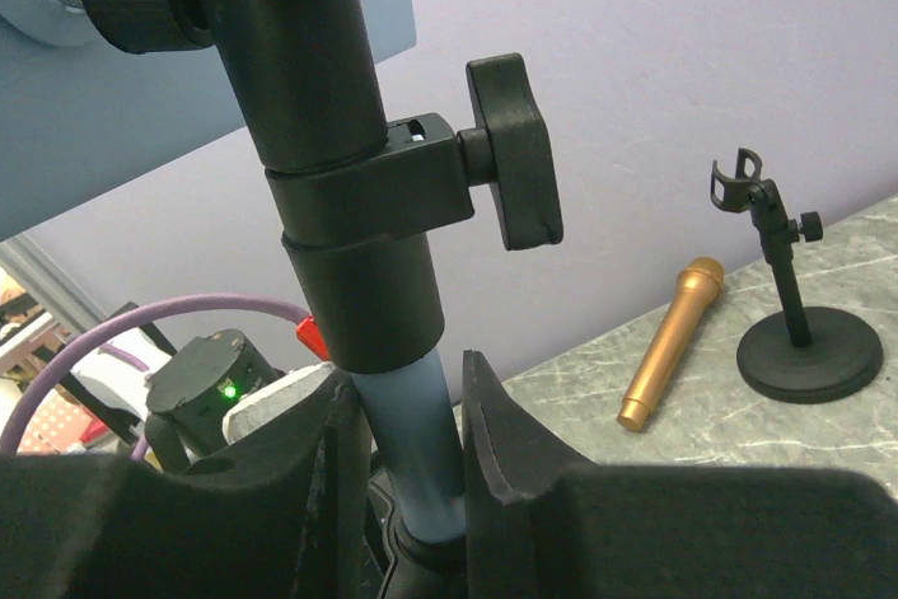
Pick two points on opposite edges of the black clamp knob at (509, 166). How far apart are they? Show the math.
Physical span ≈ 3.7 cm
Opposite edges: (486, 59), (527, 248)
Span in pixels = √((527 − 486)² + (248 − 59)²) = 193 px
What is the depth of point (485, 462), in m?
0.07
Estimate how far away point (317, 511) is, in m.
0.07
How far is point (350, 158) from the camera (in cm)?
8.6
